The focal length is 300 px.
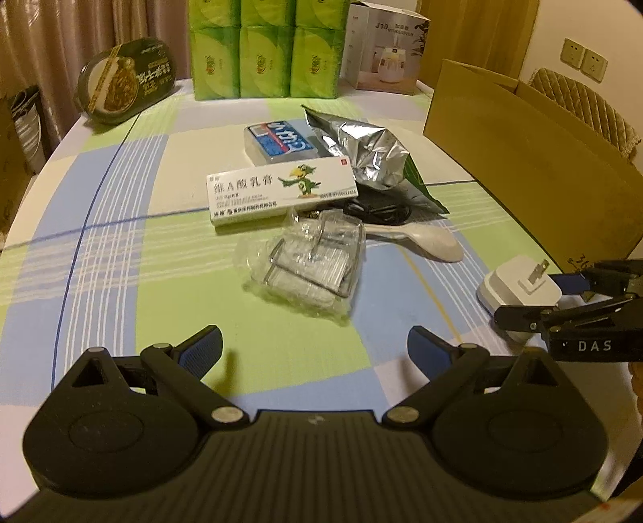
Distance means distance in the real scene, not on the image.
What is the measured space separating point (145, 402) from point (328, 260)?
152 mm

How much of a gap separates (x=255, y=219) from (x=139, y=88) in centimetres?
35.7

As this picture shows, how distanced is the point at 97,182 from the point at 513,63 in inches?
44.86

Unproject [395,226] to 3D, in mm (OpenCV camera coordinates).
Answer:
(66, -25, 242)

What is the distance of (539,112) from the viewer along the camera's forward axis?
21.9cm

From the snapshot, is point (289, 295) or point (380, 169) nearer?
point (289, 295)

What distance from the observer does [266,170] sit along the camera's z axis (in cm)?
23.6

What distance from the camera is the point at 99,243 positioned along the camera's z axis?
214 mm

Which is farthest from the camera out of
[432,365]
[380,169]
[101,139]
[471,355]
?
[101,139]

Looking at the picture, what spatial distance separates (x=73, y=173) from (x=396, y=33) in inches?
22.58

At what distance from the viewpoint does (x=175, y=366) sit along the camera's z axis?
79 mm

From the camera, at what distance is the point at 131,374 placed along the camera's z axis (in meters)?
0.08

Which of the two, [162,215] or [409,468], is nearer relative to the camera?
[409,468]

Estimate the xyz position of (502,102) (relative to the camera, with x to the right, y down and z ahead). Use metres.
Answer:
(0.210, -0.174, 0.259)

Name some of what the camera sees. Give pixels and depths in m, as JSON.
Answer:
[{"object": "ointment box", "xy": [281, 191], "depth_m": 0.235}, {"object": "white spoon", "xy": [418, 241], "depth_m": 0.234}, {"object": "checked tablecloth", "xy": [121, 250], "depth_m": 0.212}, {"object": "foil bag", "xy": [370, 157], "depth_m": 0.275}]

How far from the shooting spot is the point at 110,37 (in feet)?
2.57

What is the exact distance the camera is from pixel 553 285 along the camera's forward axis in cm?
17.9

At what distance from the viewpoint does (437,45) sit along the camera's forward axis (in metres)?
0.60
